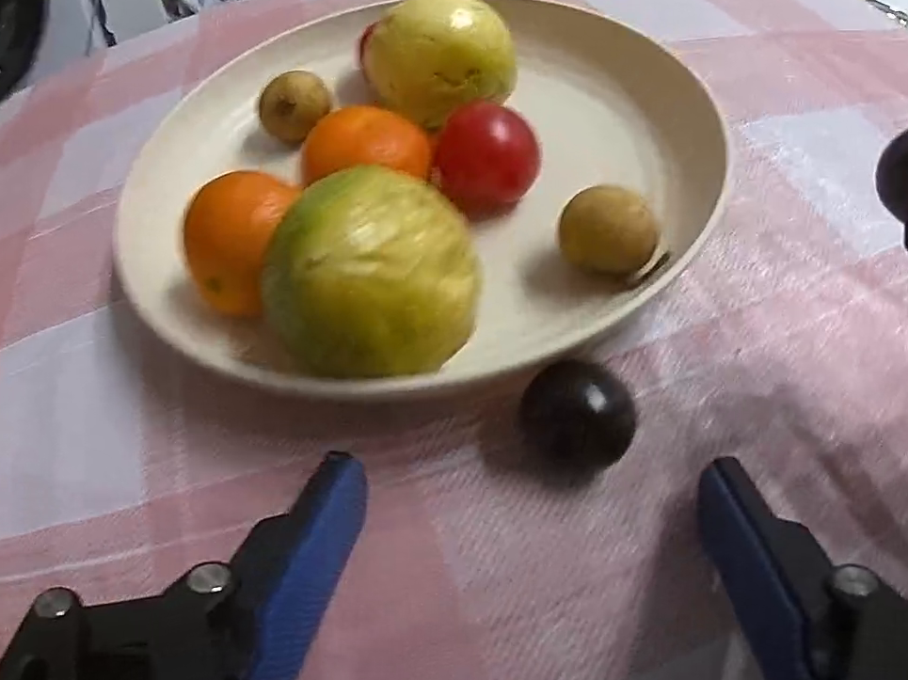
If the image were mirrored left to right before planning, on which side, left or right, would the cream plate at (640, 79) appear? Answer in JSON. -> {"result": "left"}
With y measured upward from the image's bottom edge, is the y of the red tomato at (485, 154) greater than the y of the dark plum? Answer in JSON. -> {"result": "yes"}
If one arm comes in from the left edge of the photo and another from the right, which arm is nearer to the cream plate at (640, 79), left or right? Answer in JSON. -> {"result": "right"}
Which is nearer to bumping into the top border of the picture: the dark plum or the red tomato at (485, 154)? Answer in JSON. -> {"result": "the red tomato"}
